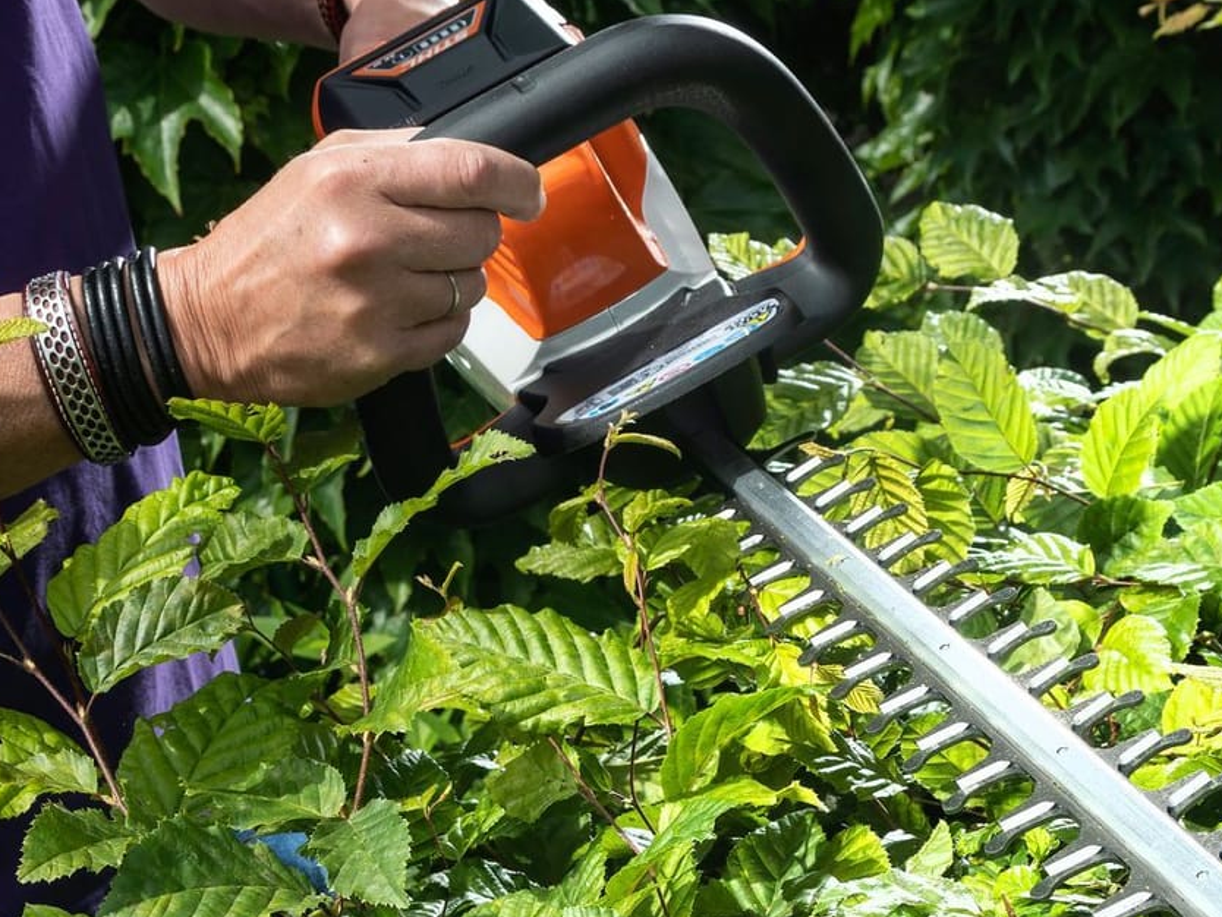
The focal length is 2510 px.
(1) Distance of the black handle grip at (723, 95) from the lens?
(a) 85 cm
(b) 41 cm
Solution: a
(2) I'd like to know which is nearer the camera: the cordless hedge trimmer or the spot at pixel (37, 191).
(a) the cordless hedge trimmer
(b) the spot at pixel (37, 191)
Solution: a
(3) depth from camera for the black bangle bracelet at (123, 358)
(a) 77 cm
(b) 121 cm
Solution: a
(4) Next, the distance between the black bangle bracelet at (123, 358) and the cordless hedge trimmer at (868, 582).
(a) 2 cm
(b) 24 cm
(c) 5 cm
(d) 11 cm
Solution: b
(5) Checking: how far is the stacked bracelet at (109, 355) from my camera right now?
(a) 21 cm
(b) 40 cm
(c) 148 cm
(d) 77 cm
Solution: d
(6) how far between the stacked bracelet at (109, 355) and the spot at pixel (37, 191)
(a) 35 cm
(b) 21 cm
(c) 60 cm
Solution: b
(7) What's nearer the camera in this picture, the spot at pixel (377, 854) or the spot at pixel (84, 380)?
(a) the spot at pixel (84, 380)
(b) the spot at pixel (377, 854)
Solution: b
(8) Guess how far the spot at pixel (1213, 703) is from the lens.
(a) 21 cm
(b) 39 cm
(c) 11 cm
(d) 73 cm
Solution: d
